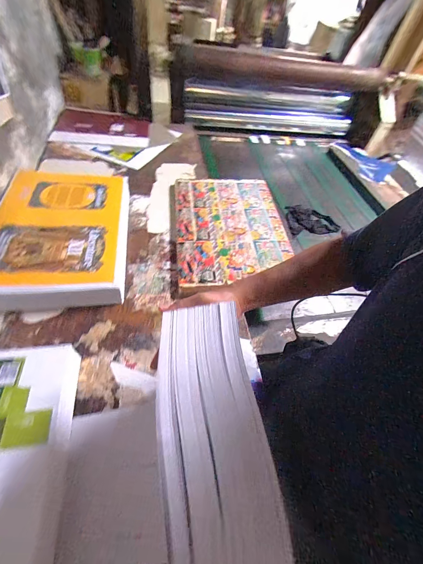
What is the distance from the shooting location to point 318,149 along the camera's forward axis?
5.168ft

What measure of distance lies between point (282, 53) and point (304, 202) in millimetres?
834

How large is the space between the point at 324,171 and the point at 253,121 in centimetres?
53.5

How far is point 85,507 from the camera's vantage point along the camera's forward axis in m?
0.389

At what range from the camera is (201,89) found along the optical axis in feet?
4.659

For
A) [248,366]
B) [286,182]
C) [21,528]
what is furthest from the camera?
[286,182]

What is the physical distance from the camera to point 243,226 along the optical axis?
81.4cm

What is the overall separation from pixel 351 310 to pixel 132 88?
1.548 meters

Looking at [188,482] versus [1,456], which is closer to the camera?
[188,482]

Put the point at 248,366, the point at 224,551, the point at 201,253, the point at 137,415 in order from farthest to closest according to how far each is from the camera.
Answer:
the point at 201,253
the point at 248,366
the point at 137,415
the point at 224,551

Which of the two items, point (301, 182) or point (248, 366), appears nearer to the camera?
point (248, 366)

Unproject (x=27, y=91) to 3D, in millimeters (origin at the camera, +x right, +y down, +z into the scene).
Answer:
(-642, -663, 909)

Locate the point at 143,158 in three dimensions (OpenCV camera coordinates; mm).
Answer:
(-263, -481, 1015)

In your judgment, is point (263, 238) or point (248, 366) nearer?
point (248, 366)

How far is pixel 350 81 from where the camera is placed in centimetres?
140.9

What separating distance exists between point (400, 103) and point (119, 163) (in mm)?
2403

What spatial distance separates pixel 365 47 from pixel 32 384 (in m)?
2.029

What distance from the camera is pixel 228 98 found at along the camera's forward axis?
56.21 inches

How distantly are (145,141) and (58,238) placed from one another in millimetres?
718

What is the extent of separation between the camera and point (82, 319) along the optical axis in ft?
1.918

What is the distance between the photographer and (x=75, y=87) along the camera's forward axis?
1.328 meters

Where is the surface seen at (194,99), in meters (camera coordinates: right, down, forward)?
(-0.095, -1.009, 1.438)

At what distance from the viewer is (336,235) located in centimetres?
103.7
